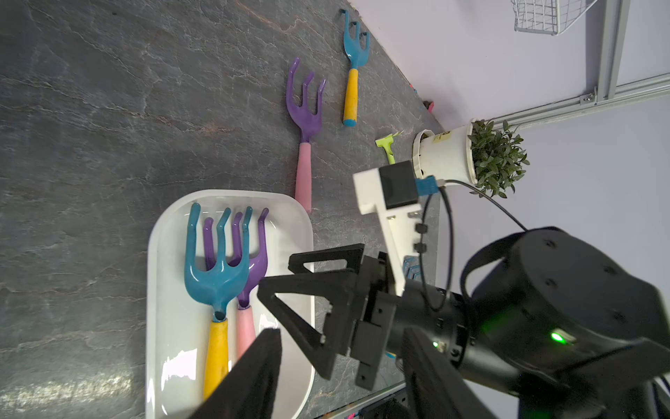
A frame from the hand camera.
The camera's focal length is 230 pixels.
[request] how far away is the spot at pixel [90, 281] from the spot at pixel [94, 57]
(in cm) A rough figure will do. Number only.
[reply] 19
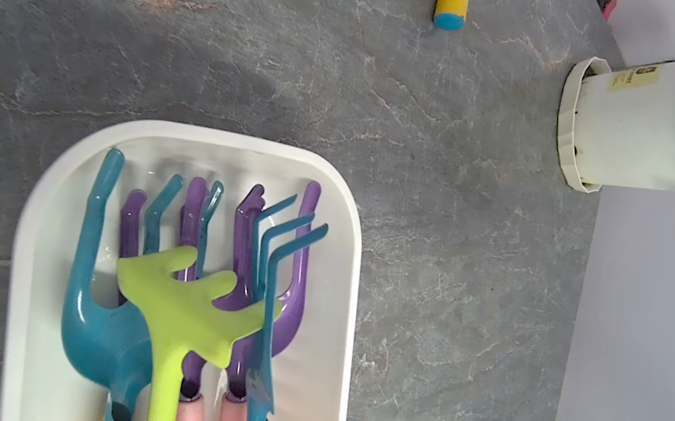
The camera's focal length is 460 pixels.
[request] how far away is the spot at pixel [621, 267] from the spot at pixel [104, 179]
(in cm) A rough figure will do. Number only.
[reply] 74
